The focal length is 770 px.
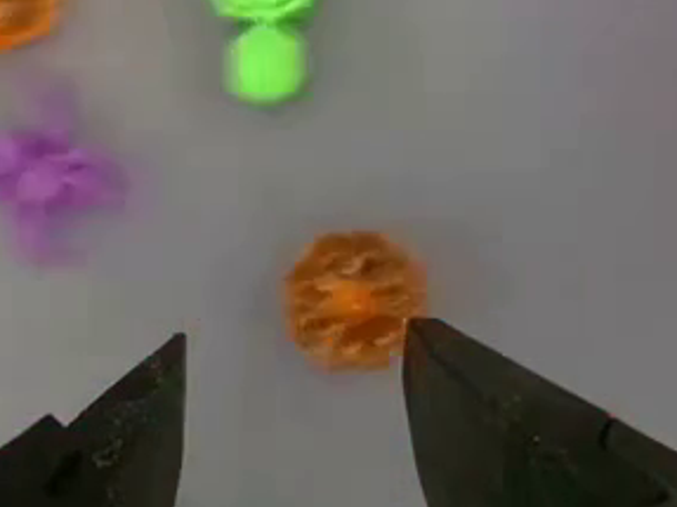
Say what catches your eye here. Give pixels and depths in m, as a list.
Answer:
- orange trinket (352, 295): 0.127 m

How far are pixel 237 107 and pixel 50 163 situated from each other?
34 millimetres

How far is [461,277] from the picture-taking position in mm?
136

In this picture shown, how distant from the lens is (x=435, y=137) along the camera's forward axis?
0.132 metres

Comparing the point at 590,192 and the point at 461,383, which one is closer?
the point at 461,383

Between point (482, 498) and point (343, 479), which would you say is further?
point (343, 479)

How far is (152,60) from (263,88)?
0.073 ft

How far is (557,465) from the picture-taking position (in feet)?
0.232

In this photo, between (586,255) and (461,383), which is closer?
(461,383)

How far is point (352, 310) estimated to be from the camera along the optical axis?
0.420ft

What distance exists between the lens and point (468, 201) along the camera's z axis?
13.4 centimetres

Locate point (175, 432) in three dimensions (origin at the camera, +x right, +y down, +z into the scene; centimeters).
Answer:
(-1.9, 2.1, 8.9)

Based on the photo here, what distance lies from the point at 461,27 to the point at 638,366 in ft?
0.214

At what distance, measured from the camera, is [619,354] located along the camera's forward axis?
0.462ft

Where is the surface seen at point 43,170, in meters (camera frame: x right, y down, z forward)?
(-0.051, -0.014, 0.126)

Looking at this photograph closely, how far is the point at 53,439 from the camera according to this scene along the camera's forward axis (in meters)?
0.066

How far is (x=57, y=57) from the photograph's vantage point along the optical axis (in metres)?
0.124

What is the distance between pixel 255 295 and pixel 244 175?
0.021 m
